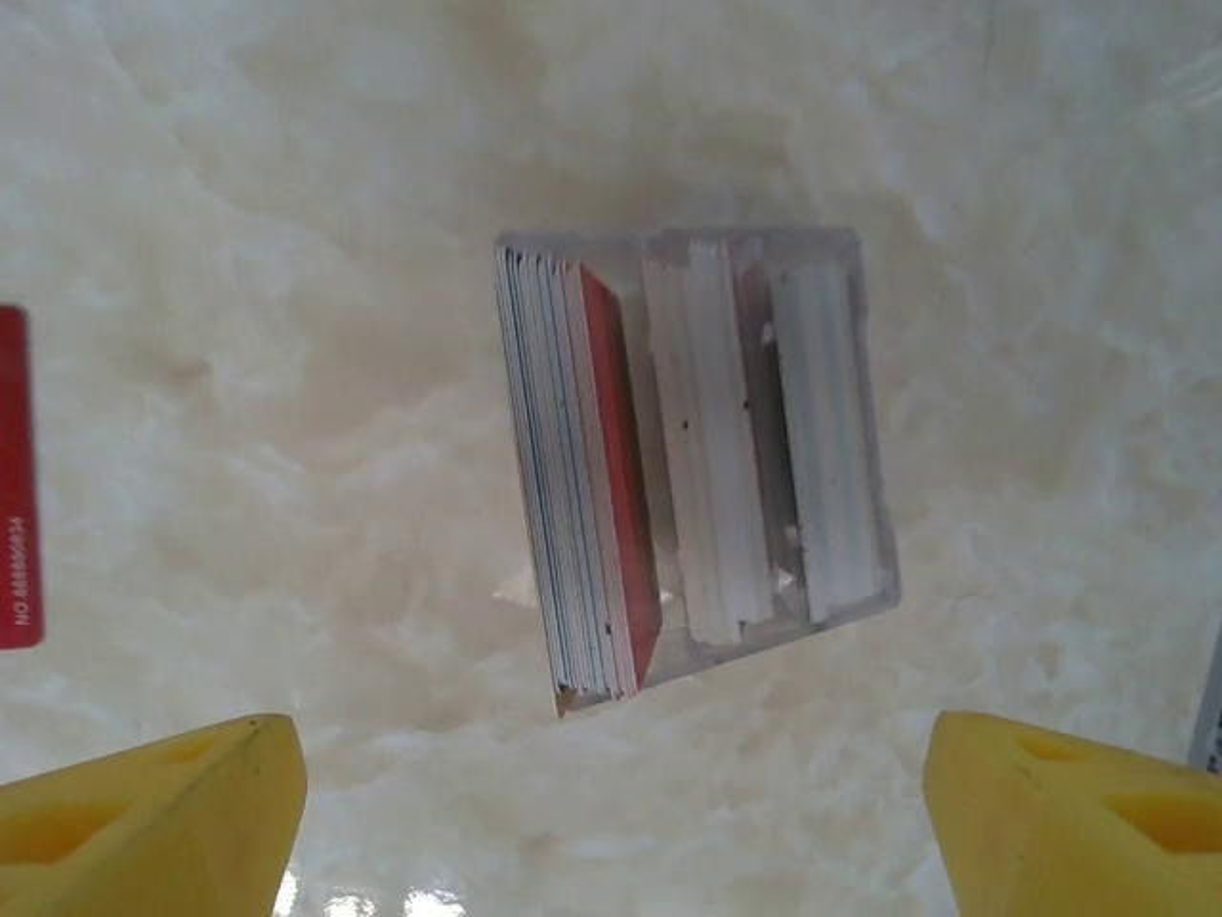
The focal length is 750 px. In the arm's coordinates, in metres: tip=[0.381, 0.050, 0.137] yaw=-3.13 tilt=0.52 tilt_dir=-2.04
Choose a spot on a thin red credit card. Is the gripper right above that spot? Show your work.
Thin red credit card: at (23, 625)
Where the gripper would land: (541, 651)
Error right in the image ≈ -0.120 m
Error up in the image ≈ -0.004 m
Image right, in the arm's axes = (cos(yaw), sin(yaw)) = (cos(-3.13), sin(-3.13)) = (-1.000, -0.012)
Image up, in the arm's axes = (-sin(yaw), cos(yaw)) = (0.012, -1.000)
Move = error right × image right + error up × image up = -0.120 × (-1.000, -0.012) + (-0.004) × (0.012, -1.000) = (0.120, 0.005) m
Goal = tip + move = (0.381, 0.050) + (0.120, 0.005) = (0.501, 0.055) m
Distance to move = √(0.120² + 0.005²) = 0.120 m
Lined up (within 0.02 m)? 0.120 ≥ 0.02, so no
